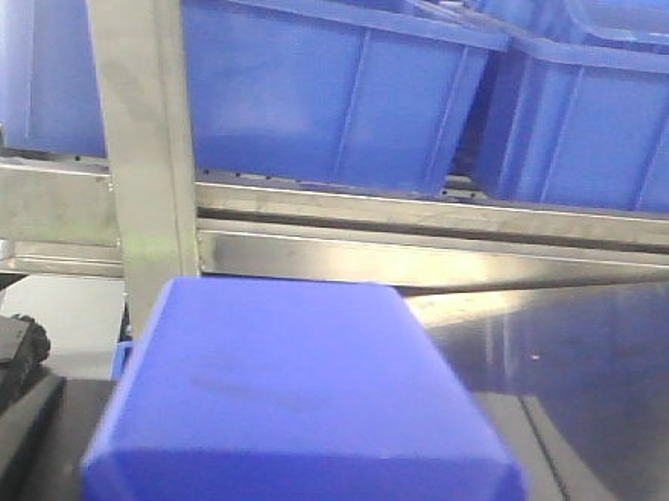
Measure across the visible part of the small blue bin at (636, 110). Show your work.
Actual size ≈ 14.6 cm
Endpoints: (623, 208), (645, 52)
Apparent size = sqrt((645 - 623)^2 + (208 - 52)^2) = 158 px
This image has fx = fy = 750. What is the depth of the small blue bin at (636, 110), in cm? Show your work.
Distance = focal length * actual size / apparent size = 750 * 14.6 / 158 = 69.3 cm
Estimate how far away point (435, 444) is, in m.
0.072
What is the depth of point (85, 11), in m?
0.606
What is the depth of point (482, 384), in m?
0.533
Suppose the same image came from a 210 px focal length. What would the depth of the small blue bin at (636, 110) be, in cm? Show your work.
Distance = focal length * actual size / apparent size = 210 * 14.6 / 158 = 19.4 cm
